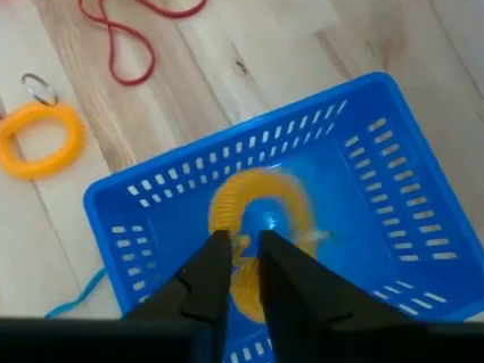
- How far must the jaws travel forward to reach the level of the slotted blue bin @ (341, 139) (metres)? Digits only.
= 0.117
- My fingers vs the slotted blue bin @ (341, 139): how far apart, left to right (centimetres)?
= 6.7 right
